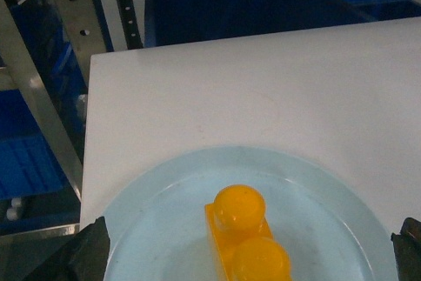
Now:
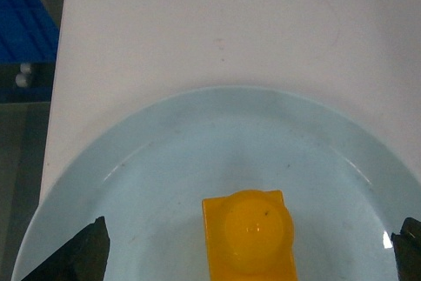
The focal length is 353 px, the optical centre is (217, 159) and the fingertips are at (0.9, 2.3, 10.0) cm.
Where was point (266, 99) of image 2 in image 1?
[237, 153]
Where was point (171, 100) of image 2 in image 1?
[173, 160]
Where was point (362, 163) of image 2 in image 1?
[312, 187]
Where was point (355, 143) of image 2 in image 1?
[303, 174]
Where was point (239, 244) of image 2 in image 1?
[232, 211]
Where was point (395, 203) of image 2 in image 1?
[341, 210]
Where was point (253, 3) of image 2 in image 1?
[220, 103]
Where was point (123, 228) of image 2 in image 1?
[146, 253]
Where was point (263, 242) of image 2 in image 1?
[247, 208]
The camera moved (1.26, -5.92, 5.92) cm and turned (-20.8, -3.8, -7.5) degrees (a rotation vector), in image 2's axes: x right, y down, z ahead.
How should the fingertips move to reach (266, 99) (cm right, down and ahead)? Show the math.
In image 1: (237, 153)
Lens distortion: small
Corrected for the turn = (237, 153) rotated by (20.8, 3.8, 7.5) degrees = (273, 23)
Parallax in y = 23 - 99 = -76 px
Pixels from centre = 23 - 159 = -136 px
Depth = (focal length × move down - pixels from centre × move ahead) / parallax = (353 × (-5.92) - (-136) × 5.92) / (-76) = (-2089.76 - (-805.12)) / (-76) = -1284.64 / (-76) = 16.9 cm
Right of the camera = (x - centre x) × depth / focal length = (266 - 217) × 16.9 / 353 = 2.3 cm
Down from the camera = (y - centre y) × depth / focal length = (99 - 159) × 16.9 / 353 = -2.9 cm
From the fingertips = (right, down, depth) - fingertips = (2.3, -2.9, 16.9) - (0.9, 2.3, 10.0) = (1.4, -5.2, 6.9) cm
Between the fingers? no
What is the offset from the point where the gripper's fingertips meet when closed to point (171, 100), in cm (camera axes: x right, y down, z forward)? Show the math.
In image 1: (173, 160)
Lens distortion: small
Corrected for the turn = (173, 160) rotated by (20.8, 3.8, 7.5) degrees = (204, 22)
Parallax in y = 22 - 100 = -78 px
Pixels from centre = 22 - 159 = -137 px
Depth = (focal length × move down - pixels from centre × move ahead) / parallax = (353 × (-5.92) - (-137) × 5.92) / (-78) = (-2089.76 - (-811.04)) / (-78) = -1278.72 / (-78) = 16.4 cm
Right of the camera = (x - centre x) × depth / focal length = (171 - 217) × 16.4 / 353 = -2.1 cm
Down from the camera = (y - centre y) × depth / focal length = (100 - 159) × 16.4 / 353 = -2.7 cm
From the fingertips = (right, down, depth) - fingertips = (-2.1, -2.7, 16.4) - (0.9, 2.3, 10.0) = (-3.0, -5.0, 6.4) cm
Between the fingers? no
